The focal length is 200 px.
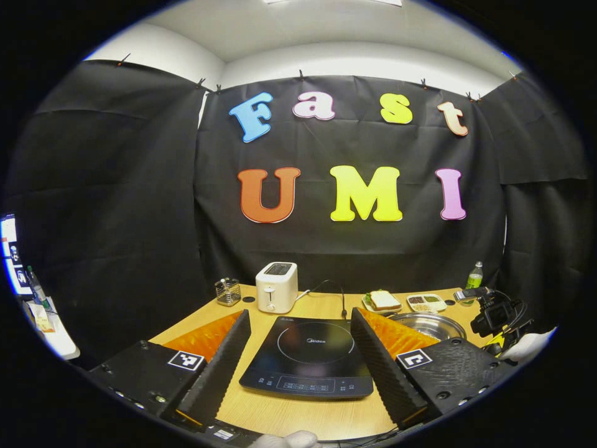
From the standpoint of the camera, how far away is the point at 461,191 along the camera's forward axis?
2.485 ft

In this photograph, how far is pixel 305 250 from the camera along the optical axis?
910 mm

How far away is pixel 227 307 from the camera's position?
0.64 meters

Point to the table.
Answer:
(305, 423)

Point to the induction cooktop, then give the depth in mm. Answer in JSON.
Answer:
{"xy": [308, 354], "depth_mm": 362}

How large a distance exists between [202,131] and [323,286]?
1.14 metres

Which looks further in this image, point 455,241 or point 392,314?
point 455,241

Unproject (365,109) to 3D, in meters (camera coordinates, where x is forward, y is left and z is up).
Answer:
(0.849, -0.350, 0.697)

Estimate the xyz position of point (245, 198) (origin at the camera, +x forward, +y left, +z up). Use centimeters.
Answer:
(93.2, 25.5, 14.2)

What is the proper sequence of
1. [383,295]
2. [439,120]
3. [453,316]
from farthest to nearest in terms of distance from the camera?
[439,120] > [383,295] > [453,316]

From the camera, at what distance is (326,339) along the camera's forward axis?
42.4 centimetres

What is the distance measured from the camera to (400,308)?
58.8 centimetres

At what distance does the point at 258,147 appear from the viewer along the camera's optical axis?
925 mm

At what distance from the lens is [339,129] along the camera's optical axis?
877 millimetres

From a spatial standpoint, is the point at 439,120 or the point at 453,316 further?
the point at 439,120

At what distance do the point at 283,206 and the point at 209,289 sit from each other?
66.1 cm

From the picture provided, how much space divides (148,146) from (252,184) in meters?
0.56

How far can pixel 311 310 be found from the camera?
0.67 meters

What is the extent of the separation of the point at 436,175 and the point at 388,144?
304mm
